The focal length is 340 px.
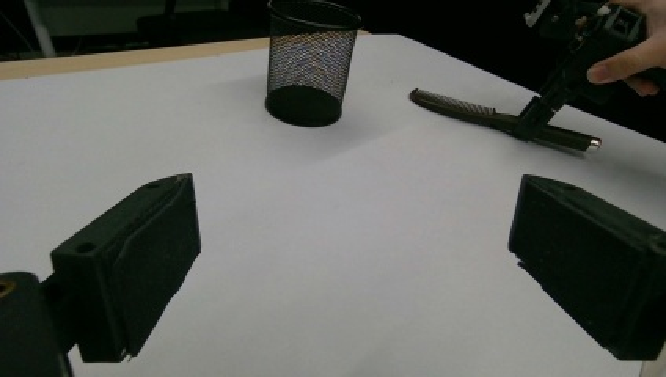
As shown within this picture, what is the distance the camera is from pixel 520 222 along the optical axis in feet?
0.30

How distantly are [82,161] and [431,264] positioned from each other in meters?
0.26

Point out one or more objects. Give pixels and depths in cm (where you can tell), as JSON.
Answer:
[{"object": "mesh cup", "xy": [305, 60]}, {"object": "comb", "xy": [486, 117], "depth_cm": 40.7}]

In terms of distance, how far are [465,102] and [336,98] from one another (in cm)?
18.1

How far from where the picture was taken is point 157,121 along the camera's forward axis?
306 mm

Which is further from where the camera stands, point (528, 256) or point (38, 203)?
point (38, 203)

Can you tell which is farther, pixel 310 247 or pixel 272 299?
pixel 310 247

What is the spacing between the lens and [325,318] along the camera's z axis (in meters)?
0.19

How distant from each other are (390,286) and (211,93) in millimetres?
277

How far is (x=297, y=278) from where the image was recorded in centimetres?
20.4

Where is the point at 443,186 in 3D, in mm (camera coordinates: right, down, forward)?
(100, -1, 304)

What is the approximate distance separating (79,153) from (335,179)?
19.8 centimetres

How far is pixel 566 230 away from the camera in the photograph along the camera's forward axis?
3.01 inches

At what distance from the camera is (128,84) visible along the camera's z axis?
13.82 inches

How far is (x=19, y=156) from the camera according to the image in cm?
24.3

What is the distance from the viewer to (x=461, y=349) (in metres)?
0.19

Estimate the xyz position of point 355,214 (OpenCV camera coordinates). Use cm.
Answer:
(1.8, 2.0, 25.6)

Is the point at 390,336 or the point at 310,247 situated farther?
the point at 310,247
